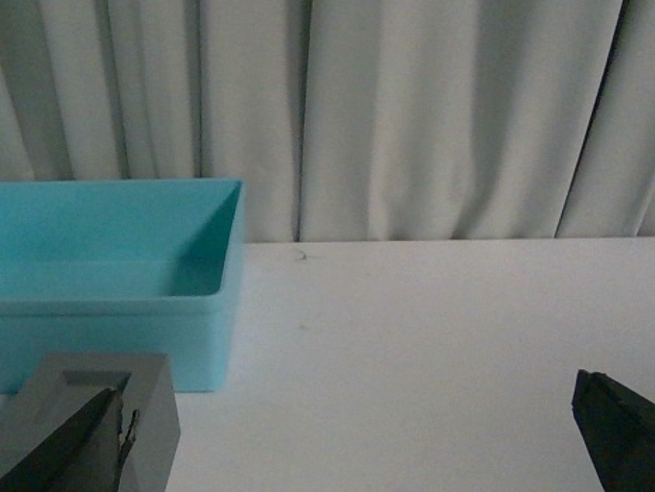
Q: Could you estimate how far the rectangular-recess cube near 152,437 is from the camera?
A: The rectangular-recess cube near 152,437 sits about 34.9 centimetres away.
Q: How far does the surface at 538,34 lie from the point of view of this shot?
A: 59.5 centimetres from the camera.
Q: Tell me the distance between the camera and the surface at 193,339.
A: Approximately 42.7 centimetres.
